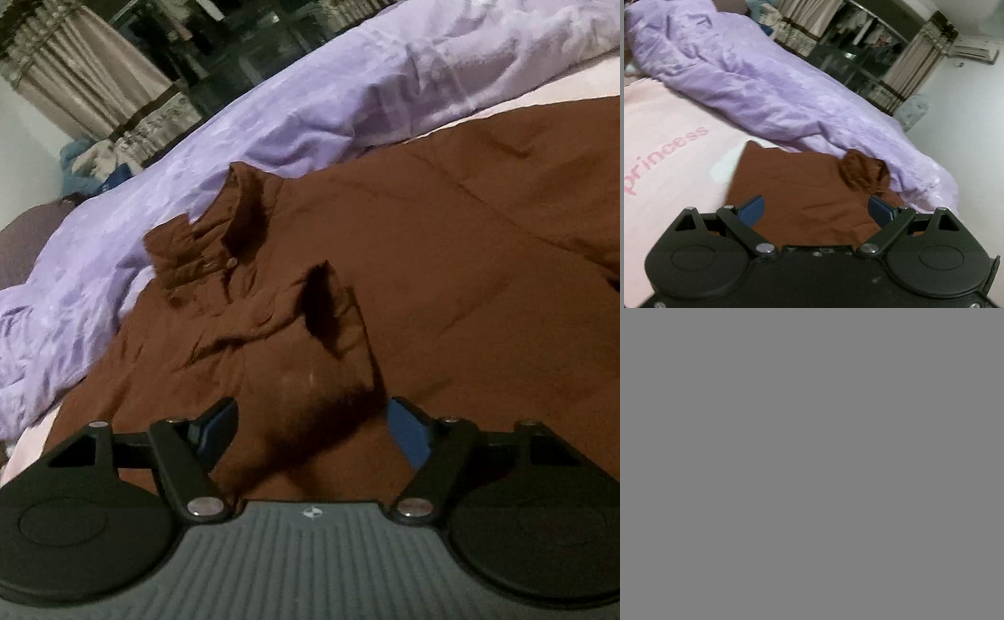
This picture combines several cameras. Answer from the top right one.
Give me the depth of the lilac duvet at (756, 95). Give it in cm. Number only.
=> 39.7
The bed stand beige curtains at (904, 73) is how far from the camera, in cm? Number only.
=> 215.8
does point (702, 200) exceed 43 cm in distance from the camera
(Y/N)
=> N
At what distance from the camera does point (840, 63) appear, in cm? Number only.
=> 296.9
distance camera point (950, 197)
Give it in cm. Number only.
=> 77.3
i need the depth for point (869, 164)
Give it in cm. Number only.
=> 40.7
